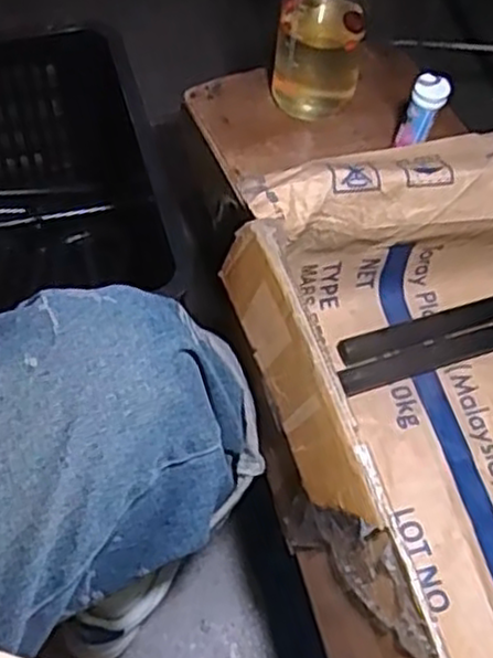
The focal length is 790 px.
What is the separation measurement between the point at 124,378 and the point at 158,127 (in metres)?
0.82

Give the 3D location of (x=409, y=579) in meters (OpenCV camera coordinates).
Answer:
(0.102, 0.155, 0.500)

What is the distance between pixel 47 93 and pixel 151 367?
53.9 cm

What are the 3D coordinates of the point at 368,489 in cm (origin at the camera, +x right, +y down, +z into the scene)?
(8.0, 10.4, 52.1)

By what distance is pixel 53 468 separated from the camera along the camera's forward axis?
421mm

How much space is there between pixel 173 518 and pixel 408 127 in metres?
0.47

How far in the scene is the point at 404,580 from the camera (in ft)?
1.65

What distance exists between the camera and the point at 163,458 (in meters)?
0.47

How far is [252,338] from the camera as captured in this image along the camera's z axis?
0.62 metres

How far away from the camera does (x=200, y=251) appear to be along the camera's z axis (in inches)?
42.57

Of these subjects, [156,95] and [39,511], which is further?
[156,95]

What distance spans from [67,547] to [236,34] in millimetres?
988

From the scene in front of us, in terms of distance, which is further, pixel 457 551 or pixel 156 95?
pixel 156 95

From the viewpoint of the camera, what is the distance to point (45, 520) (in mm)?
426

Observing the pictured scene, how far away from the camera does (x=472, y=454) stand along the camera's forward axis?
2.246ft

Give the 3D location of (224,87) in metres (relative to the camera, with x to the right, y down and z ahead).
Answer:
(-0.024, -0.263, 0.861)

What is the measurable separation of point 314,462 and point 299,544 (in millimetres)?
95

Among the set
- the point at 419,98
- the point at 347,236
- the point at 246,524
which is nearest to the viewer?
the point at 347,236

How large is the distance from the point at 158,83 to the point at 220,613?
777 millimetres

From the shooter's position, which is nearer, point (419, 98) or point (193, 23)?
point (419, 98)

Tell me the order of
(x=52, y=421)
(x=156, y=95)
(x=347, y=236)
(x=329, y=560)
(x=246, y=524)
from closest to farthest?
1. (x=52, y=421)
2. (x=329, y=560)
3. (x=347, y=236)
4. (x=246, y=524)
5. (x=156, y=95)

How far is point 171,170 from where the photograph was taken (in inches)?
39.48

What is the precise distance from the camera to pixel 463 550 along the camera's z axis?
635mm
